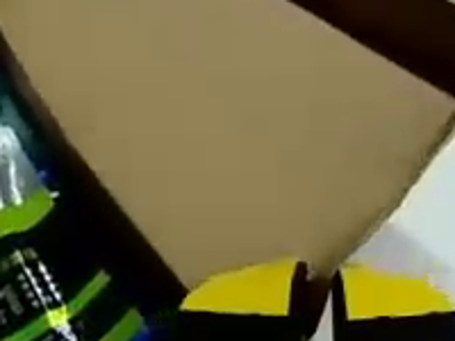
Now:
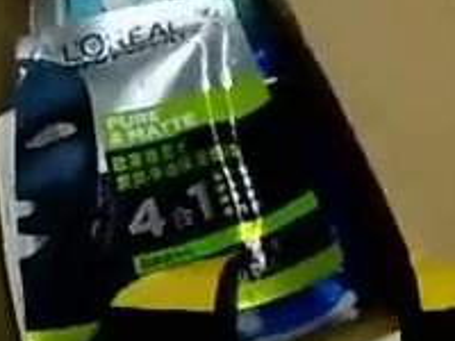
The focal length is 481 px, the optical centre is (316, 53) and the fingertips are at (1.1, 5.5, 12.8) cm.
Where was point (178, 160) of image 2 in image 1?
out of view
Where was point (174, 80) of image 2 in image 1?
out of view
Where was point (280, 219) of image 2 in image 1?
[81, 300]
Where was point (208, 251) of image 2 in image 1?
[25, 340]
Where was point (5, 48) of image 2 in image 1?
out of view
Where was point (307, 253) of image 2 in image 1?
[109, 325]
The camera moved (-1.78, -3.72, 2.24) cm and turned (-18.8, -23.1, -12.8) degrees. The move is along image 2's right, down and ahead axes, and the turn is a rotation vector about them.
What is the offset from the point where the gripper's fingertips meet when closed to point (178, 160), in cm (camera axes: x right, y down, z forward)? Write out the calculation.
Same point in image 1: out of view, so can't triangulate
Depth ≈ 18.2 cm
Right of the camera ≈ -5.5 cm
Down from the camera ≈ 4.3 cm
From the fingertips = (right, down, depth) - fingertips = (-5.5, 4.3, 18.2) - (1.1, 5.5, 12.8) = (-6.6, -1.2, 5.4) cm
Between the fingers? no
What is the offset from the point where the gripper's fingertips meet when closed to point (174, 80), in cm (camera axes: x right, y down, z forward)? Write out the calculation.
Same point in image 1: out of view, so can't triangulate
Depth ≈ 20.8 cm
Right of the camera ≈ -6.3 cm
Down from the camera ≈ 1.2 cm
From the fingertips = (right, down, depth) - fingertips = (-6.3, 1.2, 20.8) - (1.1, 5.5, 12.8) = (-7.4, -4.3, 8.0) cm
Between the fingers? no
